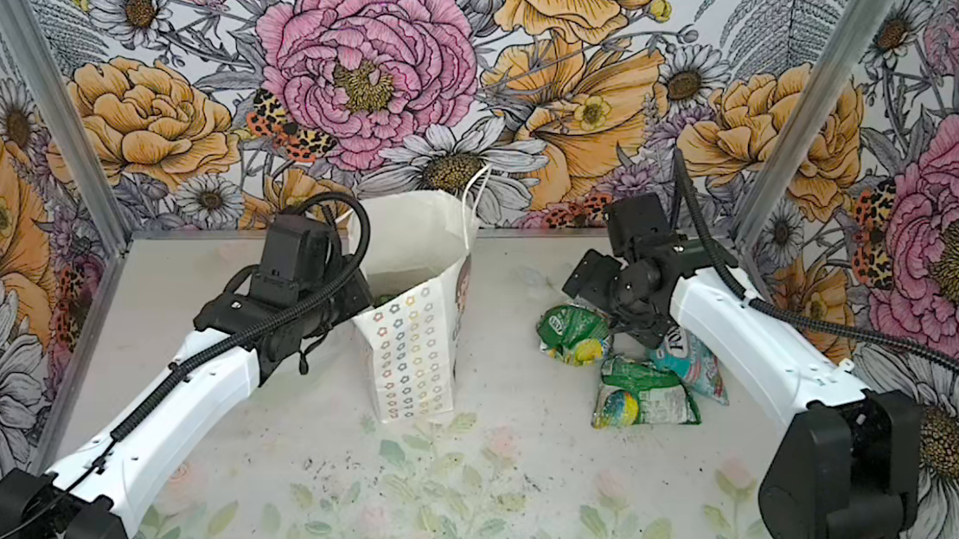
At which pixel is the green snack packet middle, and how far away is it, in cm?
(662, 399), 95.5 cm
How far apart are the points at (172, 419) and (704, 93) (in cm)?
95.6
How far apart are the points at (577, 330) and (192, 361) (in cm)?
65.9
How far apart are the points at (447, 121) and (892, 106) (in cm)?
63.0
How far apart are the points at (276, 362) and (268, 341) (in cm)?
3.8
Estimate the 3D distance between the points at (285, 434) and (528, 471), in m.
0.361
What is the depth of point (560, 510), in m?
0.906
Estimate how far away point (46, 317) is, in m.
1.038
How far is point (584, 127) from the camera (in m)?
1.102
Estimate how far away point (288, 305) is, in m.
0.633
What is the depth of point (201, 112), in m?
1.083
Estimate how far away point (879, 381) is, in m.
0.936
